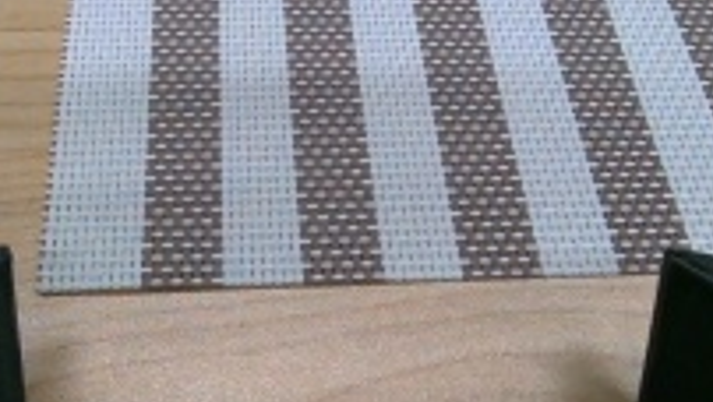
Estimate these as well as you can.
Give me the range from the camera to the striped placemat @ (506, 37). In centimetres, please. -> 13.6 cm
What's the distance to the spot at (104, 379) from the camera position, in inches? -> 3.8 in
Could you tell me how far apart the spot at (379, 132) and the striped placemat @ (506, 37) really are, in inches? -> 1.2 in
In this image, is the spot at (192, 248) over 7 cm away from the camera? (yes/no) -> Yes
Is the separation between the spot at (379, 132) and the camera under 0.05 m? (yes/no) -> No
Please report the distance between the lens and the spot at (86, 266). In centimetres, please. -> 10.5 cm
